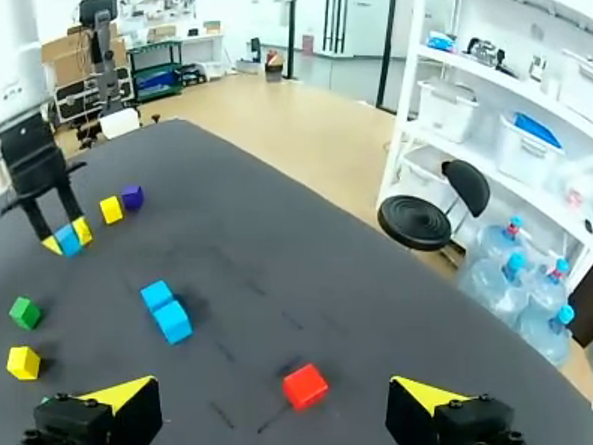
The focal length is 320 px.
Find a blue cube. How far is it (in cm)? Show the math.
Pixel: (171, 318)
Opposite edges: (165, 306), (183, 339)
Span in the image = sqrt((183 - 165)^2 + (339 - 306)^2) = 38 px
True span: about 4.1 cm
Depth = focal length * true span / span in the image = 320 * 4.1 / 38 = 34.5 cm
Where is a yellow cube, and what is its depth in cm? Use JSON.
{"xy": [24, 360], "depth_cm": 26.0}
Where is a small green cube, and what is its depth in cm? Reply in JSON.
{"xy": [24, 312], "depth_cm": 30.9}
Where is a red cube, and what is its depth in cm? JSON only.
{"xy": [303, 387], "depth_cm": 27.6}
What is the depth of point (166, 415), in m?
0.275
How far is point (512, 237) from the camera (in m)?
1.052
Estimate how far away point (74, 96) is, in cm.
270.8
